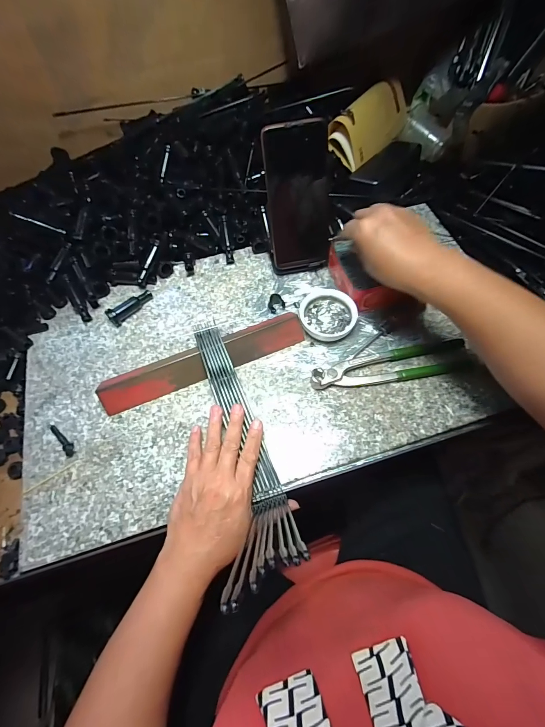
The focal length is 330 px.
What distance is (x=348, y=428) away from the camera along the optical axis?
0.380 metres

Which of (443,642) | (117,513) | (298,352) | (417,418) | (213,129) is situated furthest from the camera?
(213,129)

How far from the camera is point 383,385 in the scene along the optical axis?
40.3 centimetres

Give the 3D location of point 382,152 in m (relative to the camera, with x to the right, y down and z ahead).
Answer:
(0.176, -0.338, 0.523)

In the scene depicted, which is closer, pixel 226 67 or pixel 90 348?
pixel 90 348

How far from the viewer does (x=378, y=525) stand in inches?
19.30

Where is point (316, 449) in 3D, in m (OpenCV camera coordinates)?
(0.050, 0.097, 0.371)

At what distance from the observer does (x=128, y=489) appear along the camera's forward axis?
35.8cm

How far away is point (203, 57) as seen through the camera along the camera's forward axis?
1.621 ft

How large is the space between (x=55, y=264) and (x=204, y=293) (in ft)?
0.687

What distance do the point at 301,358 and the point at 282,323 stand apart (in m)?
0.052

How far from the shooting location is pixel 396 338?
434 mm

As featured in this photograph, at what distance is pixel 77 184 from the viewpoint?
50.5cm

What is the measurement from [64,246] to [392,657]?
580 mm

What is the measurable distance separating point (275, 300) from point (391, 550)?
0.394 metres

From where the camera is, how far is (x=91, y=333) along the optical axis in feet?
1.494

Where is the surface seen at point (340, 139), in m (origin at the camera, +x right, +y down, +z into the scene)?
(0.103, -0.337, 0.493)

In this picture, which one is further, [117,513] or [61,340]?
[61,340]

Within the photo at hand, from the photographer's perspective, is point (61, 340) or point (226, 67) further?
point (226, 67)

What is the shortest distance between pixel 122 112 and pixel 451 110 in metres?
0.531

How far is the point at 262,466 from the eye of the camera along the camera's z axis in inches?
14.36

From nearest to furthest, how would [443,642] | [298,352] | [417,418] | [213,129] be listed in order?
[443,642] → [417,418] → [298,352] → [213,129]

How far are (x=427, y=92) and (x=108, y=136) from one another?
554mm
